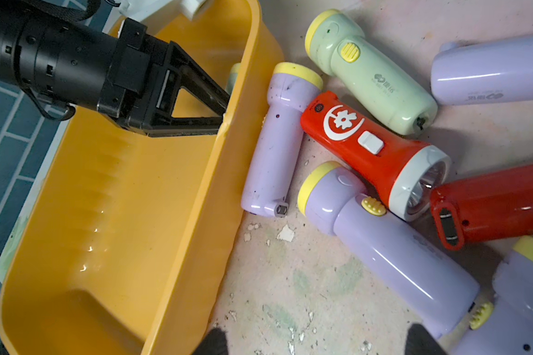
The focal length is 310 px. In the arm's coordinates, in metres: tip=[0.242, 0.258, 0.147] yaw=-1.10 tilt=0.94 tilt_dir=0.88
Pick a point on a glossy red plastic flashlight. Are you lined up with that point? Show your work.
Glossy red plastic flashlight: at (402, 165)
Spot straight below the gripper: (408, 315)
Gap right in the picture ~ 0.016 m
Gap up in the picture ~ 0.082 m
Picture right, in the arm's axes = (cos(yaw), sin(yaw)) = (cos(-1.10), sin(-1.10)) = (0.454, -0.891)
Picture up, in the arm's axes = (-sin(yaw), cos(yaw)) = (0.891, 0.454)
Move = gap right * picture right + gap up * picture up = 0.016 * (0.454, -0.891) + 0.082 * (0.891, 0.454) = (0.080, 0.023) m
Goal = tip + move = (0.242, 0.258) + (0.080, 0.023) = (0.322, 0.281) m
Distance to move = sqrt(0.080**2 + 0.023**2) = 0.083 m
Lined up (within 0.02 m)? 0.083 >= 0.02, so no
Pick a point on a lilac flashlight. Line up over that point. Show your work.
Lilac flashlight: at (295, 83)
Spot straight below the gripper: (408, 315)
Gap right in the picture ~ -0.063 m
Gap up in the picture ~ 0.162 m
Picture right, in the arm's axes = (cos(yaw), sin(yaw)) = (cos(-1.10), sin(-1.10)) = (0.454, -0.891)
Picture up, in the arm's axes = (-sin(yaw), cos(yaw)) = (0.891, 0.454)
Move = gap right * picture right + gap up * picture up = -0.063 * (0.454, -0.891) + 0.162 * (0.891, 0.454) = (0.116, 0.130) m
Goal = tip + move = (0.242, 0.258) + (0.116, 0.130) = (0.358, 0.388) m
Distance to move = sqrt(0.116**2 + 0.130**2) = 0.174 m
Lined up before the move (within 0.02 m)? 0.174 >= 0.02, so no
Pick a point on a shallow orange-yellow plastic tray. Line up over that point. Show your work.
Shallow orange-yellow plastic tray: at (114, 276)
Spot straight below the gripper: (408, 315)
Gap right in the picture ~ -0.324 m
Gap up in the picture ~ 0.026 m
Picture right, in the arm's axes = (cos(yaw), sin(yaw)) = (cos(-1.10), sin(-1.10)) = (0.454, -0.891)
Picture up, in the arm's axes = (-sin(yaw), cos(yaw)) = (0.891, 0.454)
Move = gap right * picture right + gap up * picture up = -0.324 * (0.454, -0.891) + 0.026 * (0.891, 0.454) = (-0.124, 0.300) m
Goal = tip + move = (0.242, 0.258) + (-0.124, 0.300) = (0.118, 0.558) m
Distance to move = sqrt((-0.124)**2 + 0.300**2) = 0.325 m
Lined up before the move (within 0.02 m)? 0.325 >= 0.02, so no
